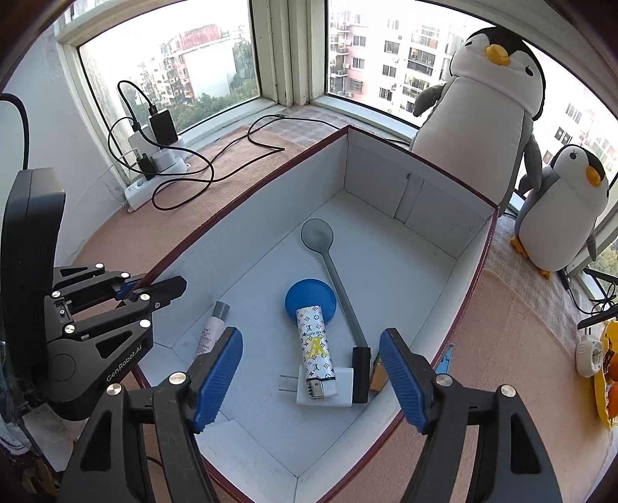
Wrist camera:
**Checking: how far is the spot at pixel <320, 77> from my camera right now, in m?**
0.434m

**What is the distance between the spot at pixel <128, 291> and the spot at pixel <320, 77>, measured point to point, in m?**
0.579m

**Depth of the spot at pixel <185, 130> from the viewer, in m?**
0.399m

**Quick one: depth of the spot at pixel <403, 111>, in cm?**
38.8cm

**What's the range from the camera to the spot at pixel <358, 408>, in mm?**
190mm

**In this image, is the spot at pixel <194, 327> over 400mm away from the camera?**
Nope

